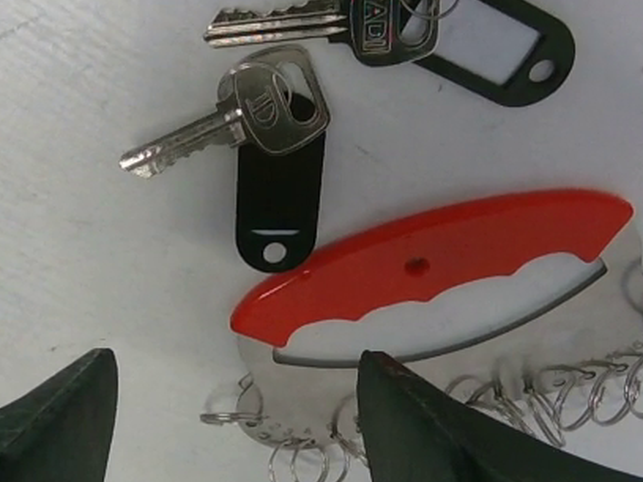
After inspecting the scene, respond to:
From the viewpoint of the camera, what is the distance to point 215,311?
19.5 centimetres

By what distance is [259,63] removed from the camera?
0.15 m

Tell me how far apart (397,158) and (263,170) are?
0.118 ft

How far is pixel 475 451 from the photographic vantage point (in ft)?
0.27

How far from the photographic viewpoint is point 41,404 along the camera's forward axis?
0.10 meters

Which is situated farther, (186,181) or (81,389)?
(186,181)

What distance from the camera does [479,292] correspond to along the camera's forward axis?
0.20 meters

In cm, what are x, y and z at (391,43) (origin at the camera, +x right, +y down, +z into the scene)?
(1.6, -4.5, 14.7)

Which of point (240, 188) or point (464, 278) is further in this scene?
point (464, 278)

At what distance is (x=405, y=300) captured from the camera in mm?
193

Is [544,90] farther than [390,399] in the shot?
Yes

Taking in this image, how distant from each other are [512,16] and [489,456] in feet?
0.34

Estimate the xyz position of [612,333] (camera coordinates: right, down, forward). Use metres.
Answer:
(0.095, 0.031, 0.214)

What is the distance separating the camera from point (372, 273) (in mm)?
186

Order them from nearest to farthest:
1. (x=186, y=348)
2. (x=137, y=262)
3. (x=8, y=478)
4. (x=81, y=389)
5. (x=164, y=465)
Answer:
(x=8, y=478)
(x=81, y=389)
(x=137, y=262)
(x=186, y=348)
(x=164, y=465)

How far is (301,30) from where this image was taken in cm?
14.4

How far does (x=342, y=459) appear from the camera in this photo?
9.72 inches

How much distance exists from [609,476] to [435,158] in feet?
0.35

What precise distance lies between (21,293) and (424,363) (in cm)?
13.5

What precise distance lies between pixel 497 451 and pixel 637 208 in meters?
0.13

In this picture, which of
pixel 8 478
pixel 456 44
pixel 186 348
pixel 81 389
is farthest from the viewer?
pixel 186 348

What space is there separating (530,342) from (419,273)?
0.05 m

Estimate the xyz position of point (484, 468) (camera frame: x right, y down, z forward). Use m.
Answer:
(0.019, 0.027, 0.074)
